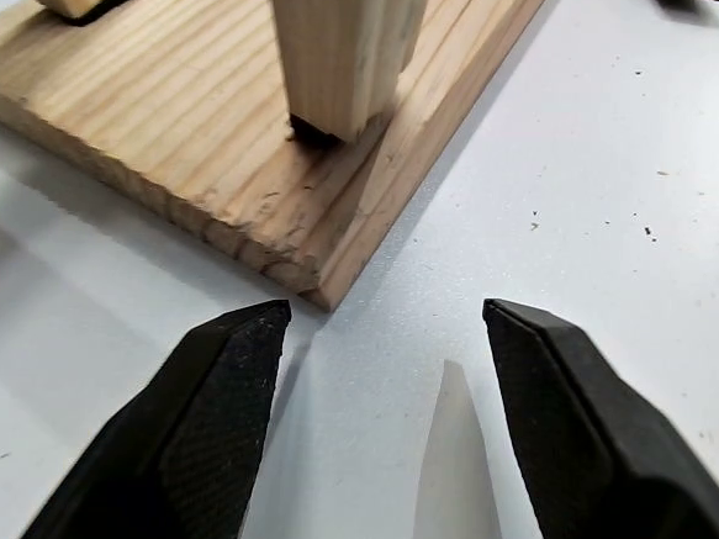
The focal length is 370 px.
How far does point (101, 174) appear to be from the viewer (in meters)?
0.131

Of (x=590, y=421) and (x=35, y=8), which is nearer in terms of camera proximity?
(x=590, y=421)

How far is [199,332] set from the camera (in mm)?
73

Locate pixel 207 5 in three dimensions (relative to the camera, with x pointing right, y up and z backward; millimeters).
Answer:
(-56, 98, -145)

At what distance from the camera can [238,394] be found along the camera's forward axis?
0.238 feet

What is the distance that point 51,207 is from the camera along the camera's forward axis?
0.133 m

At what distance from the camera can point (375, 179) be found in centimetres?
11.0

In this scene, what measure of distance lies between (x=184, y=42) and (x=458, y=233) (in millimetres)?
114

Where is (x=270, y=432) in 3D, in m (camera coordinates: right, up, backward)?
(-0.023, -0.043, -0.098)

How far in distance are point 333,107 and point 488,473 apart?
0.103 m

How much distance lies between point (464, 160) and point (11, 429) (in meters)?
0.163

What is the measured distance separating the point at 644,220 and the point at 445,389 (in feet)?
0.327

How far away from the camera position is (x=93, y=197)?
13.5cm

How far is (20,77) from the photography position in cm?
12.9

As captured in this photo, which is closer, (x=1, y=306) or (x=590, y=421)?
(x=590, y=421)

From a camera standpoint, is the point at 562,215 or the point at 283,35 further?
the point at 562,215

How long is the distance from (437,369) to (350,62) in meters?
0.082

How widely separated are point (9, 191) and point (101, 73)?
5.5 cm

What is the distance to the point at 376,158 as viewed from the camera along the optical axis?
0.113 meters

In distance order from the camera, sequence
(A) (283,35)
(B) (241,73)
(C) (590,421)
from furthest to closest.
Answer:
1. (B) (241,73)
2. (A) (283,35)
3. (C) (590,421)

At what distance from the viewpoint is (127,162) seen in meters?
0.114

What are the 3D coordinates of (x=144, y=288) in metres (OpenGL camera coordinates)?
(-0.066, -0.006, -0.119)

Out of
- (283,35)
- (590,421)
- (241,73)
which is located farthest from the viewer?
(241,73)
